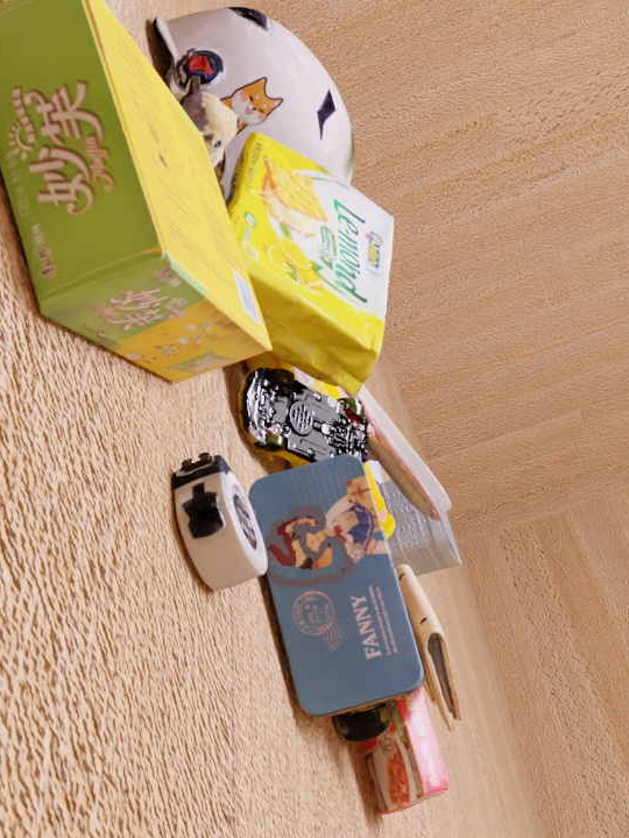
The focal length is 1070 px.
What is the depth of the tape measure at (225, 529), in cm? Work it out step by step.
Edges: (189, 459), (239, 584)
Real span ≈ 7.7 cm
Apparent span = sqrt((239 - 189)^2 + (584 - 459)^2) = 135 px
Distance from the camera = focal length * real span / apparent span = 1070 * 7.7 / 135 = 61.0 cm
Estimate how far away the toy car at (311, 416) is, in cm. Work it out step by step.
Edges: (239, 395), (368, 451)
Real span ≈ 11.5 cm
Apparent span = sqrt((368 - 239)^2 + (451 - 395)^2) = 141 px
Distance from the camera = focal length * real span / apparent span = 1070 * 11.5 / 141 = 87.3 cm
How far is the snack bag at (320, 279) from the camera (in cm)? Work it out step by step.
Edges: (254, 133), (355, 393)
Real span ≈ 23.6 cm
Apparent span = sqrt((355 - 254)^2 + (393 - 133)^2) = 279 px
Distance from the camera = focal length * real span / apparent span = 1070 * 23.6 / 279 = 90.5 cm
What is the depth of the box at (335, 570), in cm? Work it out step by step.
Edges: (302, 465), (367, 707)
Real span ≈ 17.2 cm
Apparent span = sqrt((367 - 302)^2 + (707 - 465)^2) = 251 px
Distance from the camera = focal length * real span / apparent span = 1070 * 17.2 / 251 = 73.3 cm
